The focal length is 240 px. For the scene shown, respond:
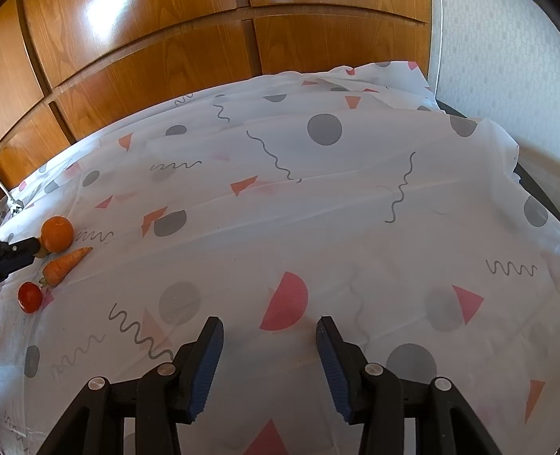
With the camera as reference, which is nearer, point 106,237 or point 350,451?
point 350,451

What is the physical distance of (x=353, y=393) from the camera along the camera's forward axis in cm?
6.2

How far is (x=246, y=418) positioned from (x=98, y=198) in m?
0.275

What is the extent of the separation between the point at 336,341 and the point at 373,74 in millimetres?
386

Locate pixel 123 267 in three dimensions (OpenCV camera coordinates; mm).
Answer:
(-121, 28, 158)

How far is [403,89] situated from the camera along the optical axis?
30.8cm

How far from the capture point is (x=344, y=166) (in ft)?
0.666

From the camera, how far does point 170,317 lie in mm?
129

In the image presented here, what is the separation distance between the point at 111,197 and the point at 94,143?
20.7cm

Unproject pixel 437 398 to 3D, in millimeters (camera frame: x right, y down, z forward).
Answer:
(52, 52, 52)

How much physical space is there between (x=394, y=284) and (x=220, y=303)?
103 millimetres

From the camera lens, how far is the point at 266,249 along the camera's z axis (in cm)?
15.6

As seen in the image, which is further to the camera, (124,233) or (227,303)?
(124,233)

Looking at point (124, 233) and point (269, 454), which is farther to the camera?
point (124, 233)

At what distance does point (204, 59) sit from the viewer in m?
0.325

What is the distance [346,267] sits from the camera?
0.141 metres

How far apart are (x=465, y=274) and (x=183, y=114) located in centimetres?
33.7

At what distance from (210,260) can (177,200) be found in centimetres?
8.0

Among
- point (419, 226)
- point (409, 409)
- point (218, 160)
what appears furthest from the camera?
point (218, 160)

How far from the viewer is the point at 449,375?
8.9 cm

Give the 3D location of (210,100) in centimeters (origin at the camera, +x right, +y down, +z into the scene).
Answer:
(-10.6, -20.3, 33.8)

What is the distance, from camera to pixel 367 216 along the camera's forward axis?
0.544 ft

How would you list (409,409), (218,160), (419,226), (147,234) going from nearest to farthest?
1. (409,409)
2. (419,226)
3. (147,234)
4. (218,160)
